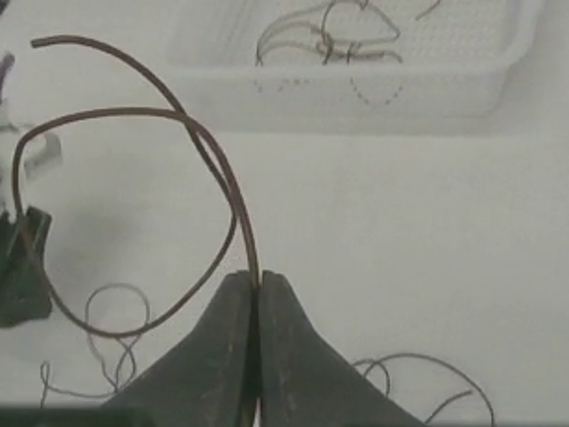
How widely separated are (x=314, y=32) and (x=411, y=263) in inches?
12.30

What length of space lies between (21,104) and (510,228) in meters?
0.610

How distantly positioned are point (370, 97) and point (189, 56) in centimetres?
19.6

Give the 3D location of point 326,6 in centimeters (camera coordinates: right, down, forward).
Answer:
(4.8, -23.6, 81.6)

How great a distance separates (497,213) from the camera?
0.618 metres

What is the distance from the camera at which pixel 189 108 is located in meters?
0.797

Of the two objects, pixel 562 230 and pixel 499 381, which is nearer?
pixel 499 381

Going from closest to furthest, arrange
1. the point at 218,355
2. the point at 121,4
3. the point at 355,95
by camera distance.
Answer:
the point at 218,355
the point at 355,95
the point at 121,4

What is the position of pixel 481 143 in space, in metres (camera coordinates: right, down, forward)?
(0.180, -0.066, 0.662)

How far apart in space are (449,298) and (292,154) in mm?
222

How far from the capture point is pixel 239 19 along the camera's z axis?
79.7 centimetres

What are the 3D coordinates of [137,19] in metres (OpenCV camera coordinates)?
(-0.187, -0.251, 0.918)

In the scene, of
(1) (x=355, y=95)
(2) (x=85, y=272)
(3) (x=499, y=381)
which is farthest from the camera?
(2) (x=85, y=272)

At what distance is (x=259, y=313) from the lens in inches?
4.65

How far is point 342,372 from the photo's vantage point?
0.093m

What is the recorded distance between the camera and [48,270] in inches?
28.65

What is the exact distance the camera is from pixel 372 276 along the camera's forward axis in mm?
619

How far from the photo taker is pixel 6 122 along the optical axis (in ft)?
1.804

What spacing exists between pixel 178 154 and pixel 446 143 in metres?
0.278

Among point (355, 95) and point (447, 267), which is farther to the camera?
point (355, 95)

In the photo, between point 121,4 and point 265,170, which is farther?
point 121,4

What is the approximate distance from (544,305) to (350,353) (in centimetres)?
15.4

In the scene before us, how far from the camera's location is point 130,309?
2.205ft
